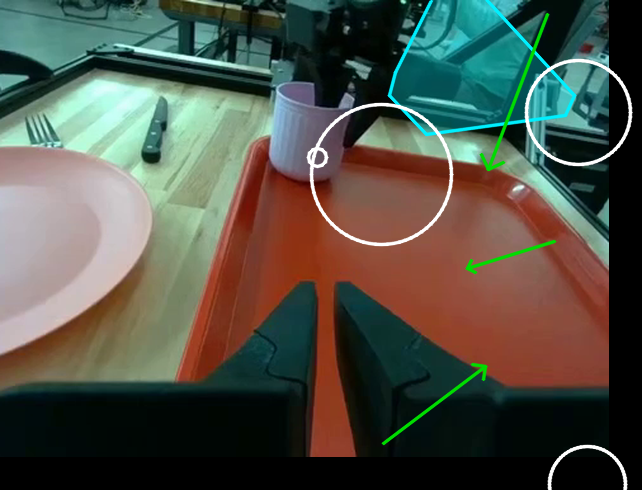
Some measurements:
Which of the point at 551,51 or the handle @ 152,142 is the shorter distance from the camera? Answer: the handle @ 152,142
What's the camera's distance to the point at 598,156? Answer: 736 mm
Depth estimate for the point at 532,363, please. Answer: 298 mm
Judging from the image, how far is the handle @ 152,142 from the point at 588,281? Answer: 475 mm
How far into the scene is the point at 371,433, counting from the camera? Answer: 78 mm
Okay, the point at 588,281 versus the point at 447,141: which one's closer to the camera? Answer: the point at 588,281
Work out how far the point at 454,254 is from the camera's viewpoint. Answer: 402 mm
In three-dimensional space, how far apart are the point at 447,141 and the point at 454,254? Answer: 335 mm
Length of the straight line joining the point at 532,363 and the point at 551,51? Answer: 573 mm
